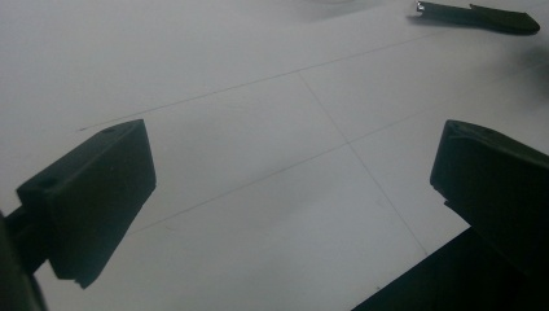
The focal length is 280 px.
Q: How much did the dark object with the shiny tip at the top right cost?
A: I can't tell its price from the photo.
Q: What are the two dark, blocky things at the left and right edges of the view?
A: The gripper's fingers
Q: How far from the camera would you say pixel (351, 259) is? Roughly is fine.
A: 8 inches.
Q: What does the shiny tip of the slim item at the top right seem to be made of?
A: Metal, by the look of it
